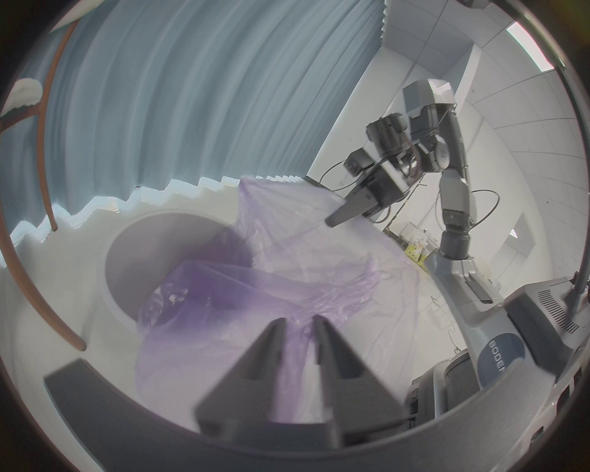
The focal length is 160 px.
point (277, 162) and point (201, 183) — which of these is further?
point (277, 162)

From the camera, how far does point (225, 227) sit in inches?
11.29

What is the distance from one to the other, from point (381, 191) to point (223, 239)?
0.279 metres

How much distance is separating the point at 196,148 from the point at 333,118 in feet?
6.940

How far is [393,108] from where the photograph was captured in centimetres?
175.7

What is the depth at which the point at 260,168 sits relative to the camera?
4.178 ft

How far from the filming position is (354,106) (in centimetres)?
193.5

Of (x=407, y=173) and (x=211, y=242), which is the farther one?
(x=211, y=242)

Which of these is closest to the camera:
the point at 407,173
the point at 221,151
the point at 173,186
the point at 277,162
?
the point at 407,173

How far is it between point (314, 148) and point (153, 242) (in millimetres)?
2319

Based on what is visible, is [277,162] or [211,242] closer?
[211,242]

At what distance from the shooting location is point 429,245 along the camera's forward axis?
6.763 ft

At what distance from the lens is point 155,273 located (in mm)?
253

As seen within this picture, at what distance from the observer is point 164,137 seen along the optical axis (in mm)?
443

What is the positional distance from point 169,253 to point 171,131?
51.8 centimetres

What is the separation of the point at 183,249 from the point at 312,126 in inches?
72.72

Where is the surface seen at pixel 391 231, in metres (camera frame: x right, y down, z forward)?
(1.557, -0.078, 2.308)

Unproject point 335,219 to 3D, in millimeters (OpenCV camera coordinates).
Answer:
(51, -21, 193)

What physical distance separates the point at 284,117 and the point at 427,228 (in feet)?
8.379

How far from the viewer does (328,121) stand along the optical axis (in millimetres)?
1860

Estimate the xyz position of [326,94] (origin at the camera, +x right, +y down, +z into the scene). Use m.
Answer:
(0.333, -1.479, 1.290)

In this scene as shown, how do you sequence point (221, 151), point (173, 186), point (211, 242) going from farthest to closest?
point (221, 151) → point (173, 186) → point (211, 242)

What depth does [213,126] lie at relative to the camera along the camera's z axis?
595mm
